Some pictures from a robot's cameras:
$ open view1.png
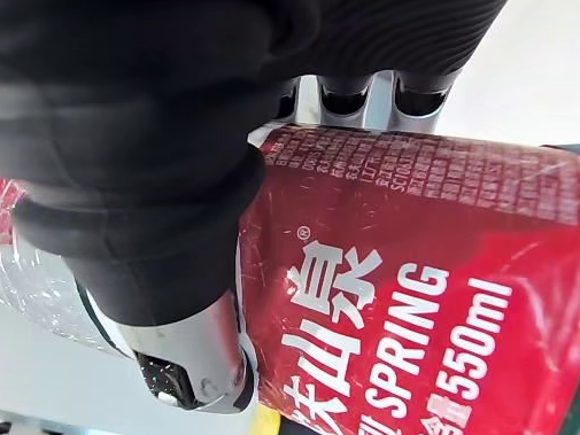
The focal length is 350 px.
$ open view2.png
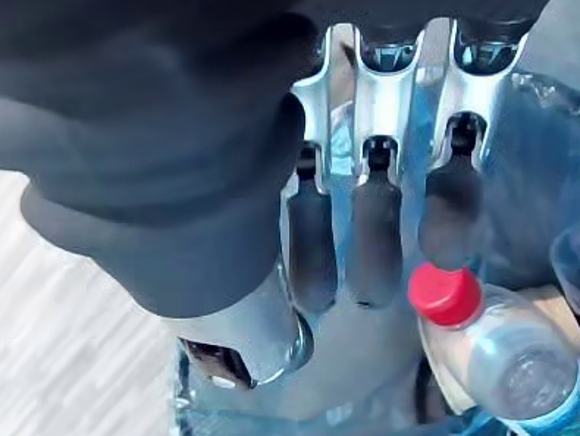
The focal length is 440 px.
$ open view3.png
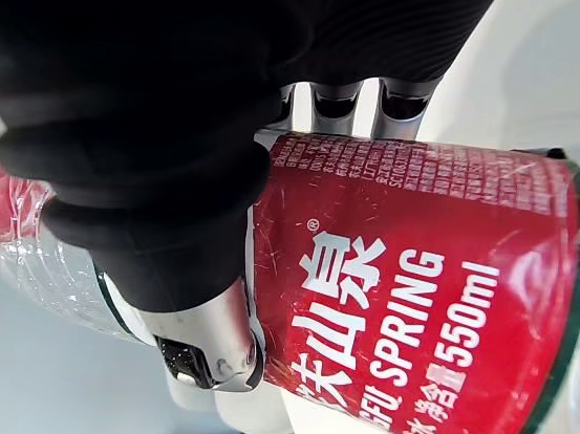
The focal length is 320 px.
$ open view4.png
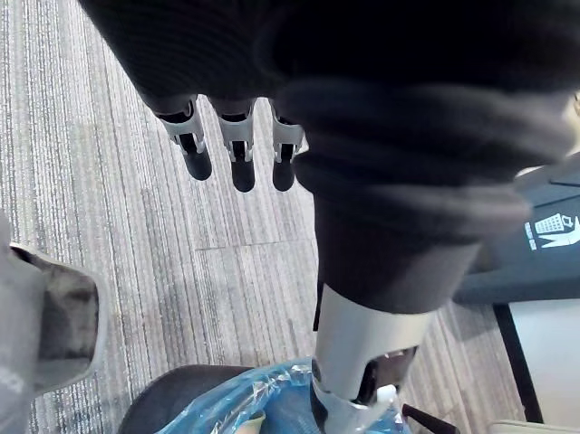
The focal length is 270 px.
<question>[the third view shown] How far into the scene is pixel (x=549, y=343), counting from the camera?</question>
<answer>2.2 inches</answer>
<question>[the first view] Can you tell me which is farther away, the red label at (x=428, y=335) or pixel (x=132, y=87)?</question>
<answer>the red label at (x=428, y=335)</answer>
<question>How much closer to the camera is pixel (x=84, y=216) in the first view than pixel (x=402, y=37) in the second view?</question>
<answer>1.7 inches</answer>
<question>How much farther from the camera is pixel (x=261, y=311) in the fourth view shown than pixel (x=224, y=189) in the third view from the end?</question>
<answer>13.5 inches</answer>
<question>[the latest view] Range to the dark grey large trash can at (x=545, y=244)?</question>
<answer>25.3 inches</answer>
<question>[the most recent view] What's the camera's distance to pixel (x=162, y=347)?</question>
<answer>13.0 inches</answer>
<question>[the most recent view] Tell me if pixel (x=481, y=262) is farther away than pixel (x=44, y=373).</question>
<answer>yep</answer>
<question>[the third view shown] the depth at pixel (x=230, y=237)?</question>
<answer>2.4 inches</answer>
